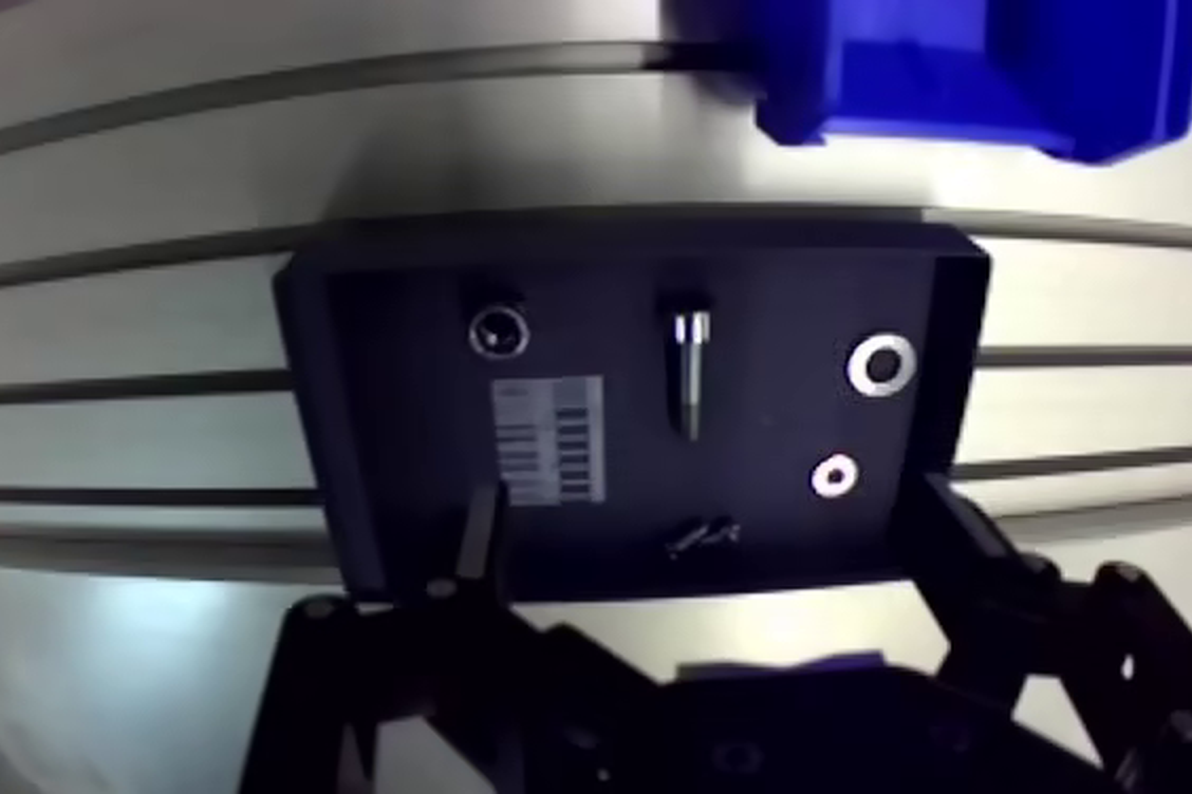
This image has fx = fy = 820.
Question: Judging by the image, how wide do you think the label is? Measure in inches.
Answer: around 1.4 in

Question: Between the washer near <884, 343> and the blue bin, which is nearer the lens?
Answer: the blue bin

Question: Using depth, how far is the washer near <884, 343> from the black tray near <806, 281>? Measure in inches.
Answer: around 1.4 in

